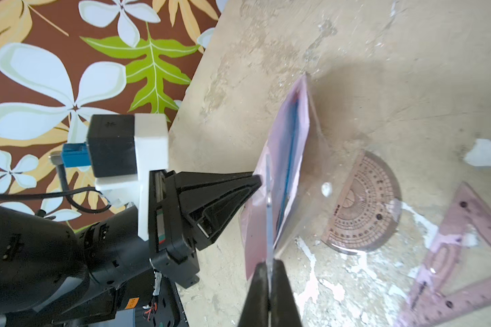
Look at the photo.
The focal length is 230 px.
Q: Moving from the pink set square to the brownish protractor, does the horizontal pixel coordinate increase?
A: no
Q: Exchanging the pink set square with the brownish protractor, does the pink set square travel toward the image's right or left side?
A: left
